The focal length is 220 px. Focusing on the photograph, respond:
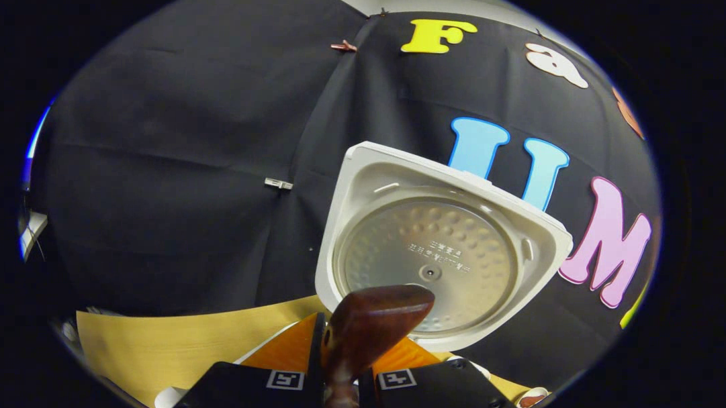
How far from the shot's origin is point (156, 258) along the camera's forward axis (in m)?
0.570

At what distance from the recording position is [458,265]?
0.187m

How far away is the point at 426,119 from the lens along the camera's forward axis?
21.25 inches

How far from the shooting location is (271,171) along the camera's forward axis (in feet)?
2.461

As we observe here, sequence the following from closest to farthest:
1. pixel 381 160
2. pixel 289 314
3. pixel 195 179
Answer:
pixel 381 160 < pixel 289 314 < pixel 195 179

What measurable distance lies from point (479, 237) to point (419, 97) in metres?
0.531

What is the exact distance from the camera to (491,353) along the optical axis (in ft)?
1.253

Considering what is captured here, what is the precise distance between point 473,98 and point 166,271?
1372mm

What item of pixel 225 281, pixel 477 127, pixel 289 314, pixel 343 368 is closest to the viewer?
pixel 343 368

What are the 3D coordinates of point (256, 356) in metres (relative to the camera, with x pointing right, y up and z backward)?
(-0.048, -0.082, -0.067)

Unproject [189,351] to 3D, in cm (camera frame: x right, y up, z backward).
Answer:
(-27.4, -27.1, -17.5)

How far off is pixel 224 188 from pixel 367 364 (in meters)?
0.939

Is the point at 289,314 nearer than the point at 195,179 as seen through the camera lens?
Yes

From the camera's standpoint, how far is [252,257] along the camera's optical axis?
2.762 feet

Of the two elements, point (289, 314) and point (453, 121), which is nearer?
point (289, 314)

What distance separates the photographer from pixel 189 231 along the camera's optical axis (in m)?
0.695

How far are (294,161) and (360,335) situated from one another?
0.732 meters

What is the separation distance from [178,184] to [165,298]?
2.169 feet

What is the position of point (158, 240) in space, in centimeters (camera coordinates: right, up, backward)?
(-84.3, -15.5, -57.6)

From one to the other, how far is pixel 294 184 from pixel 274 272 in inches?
16.47

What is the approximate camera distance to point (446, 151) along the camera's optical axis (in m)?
0.525

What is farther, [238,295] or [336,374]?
[238,295]

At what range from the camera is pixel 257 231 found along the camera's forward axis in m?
0.810
